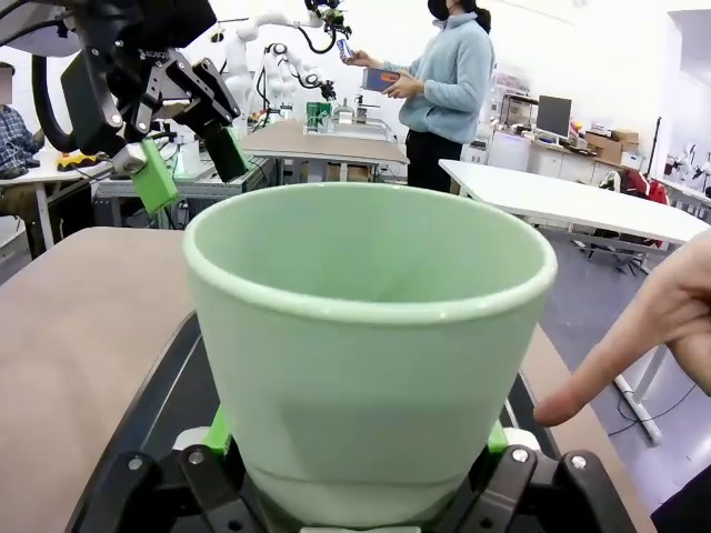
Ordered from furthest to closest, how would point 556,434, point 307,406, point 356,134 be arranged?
1. point 356,134
2. point 556,434
3. point 307,406

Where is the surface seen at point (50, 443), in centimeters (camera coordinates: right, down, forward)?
(-19.5, 10.7, 18.2)

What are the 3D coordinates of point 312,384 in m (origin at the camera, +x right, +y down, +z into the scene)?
(-0.007, 0.017, 0.062)

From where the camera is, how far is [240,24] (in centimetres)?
233.9

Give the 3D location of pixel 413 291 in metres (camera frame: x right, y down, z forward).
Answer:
(0.018, 0.005, 0.128)

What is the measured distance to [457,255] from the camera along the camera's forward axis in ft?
0.379

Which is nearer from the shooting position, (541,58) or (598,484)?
(598,484)

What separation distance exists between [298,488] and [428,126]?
1.403 metres

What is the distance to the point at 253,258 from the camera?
11.1 centimetres

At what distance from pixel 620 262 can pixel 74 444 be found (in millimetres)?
3992

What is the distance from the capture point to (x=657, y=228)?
90.9 cm

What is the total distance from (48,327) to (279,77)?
323.5cm

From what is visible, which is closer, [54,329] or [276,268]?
[276,268]

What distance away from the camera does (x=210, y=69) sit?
270 millimetres

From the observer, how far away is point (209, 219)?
8.9 centimetres

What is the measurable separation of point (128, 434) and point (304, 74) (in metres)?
3.553

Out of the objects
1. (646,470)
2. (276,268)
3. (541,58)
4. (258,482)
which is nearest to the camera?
(258,482)

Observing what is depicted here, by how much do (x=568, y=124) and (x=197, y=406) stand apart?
3574 millimetres

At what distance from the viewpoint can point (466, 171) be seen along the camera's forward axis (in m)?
1.145

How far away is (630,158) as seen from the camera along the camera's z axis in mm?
3116

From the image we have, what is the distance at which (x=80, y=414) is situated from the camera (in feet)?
0.691

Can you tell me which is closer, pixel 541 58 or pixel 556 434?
pixel 556 434

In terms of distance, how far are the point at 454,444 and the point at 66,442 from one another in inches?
9.58
